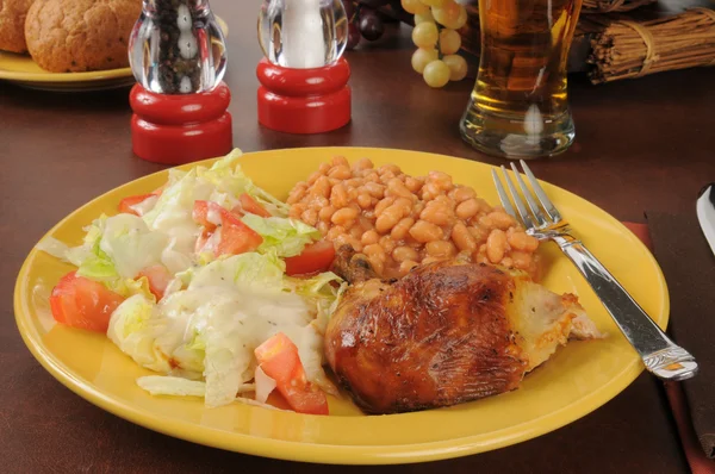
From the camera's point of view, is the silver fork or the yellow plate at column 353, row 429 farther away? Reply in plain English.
Between the yellow plate at column 353, row 429 and the silver fork, the object deeper in the scene is the silver fork.
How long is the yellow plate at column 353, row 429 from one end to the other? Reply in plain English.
Judging from the image, the yellow plate at column 353, row 429 is about 263 millimetres long.
